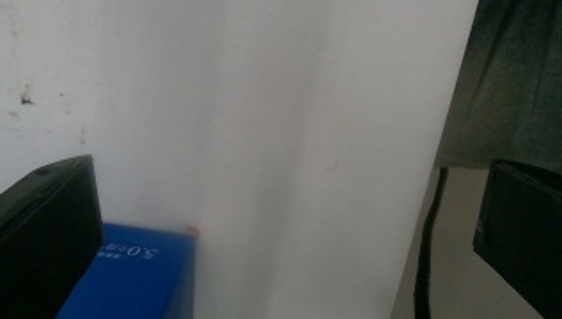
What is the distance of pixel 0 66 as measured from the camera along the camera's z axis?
22.0 cm

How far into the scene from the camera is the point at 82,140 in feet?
0.773

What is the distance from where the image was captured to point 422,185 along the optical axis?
0.245 metres

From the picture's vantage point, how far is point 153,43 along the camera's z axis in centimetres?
21.6

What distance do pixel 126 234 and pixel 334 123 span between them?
15.0 centimetres

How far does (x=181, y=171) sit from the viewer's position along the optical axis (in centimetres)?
24.2

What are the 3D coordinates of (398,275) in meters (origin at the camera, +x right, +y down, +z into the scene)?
(0.078, 0.078, 0.267)

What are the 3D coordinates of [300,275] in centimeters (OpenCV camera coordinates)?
(1.3, 8.0, 26.7)

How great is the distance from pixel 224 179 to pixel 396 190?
108 mm

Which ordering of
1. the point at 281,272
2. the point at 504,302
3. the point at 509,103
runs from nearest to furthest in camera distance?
the point at 281,272, the point at 509,103, the point at 504,302

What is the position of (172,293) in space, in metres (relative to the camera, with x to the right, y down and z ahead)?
(-0.059, 0.072, 0.204)

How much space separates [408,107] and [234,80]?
0.102 meters

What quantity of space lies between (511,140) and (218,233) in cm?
31.7

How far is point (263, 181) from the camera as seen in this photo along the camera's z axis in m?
0.244

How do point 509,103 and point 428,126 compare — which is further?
point 509,103

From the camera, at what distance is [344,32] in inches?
8.47

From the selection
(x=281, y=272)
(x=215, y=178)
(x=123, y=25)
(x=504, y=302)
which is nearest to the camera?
(x=123, y=25)

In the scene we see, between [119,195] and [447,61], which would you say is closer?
[447,61]

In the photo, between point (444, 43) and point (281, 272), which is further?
point (281, 272)

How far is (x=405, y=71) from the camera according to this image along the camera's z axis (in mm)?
222

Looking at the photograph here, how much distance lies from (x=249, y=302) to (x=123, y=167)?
0.130m

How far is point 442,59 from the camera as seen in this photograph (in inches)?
8.66

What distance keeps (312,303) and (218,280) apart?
0.224 feet
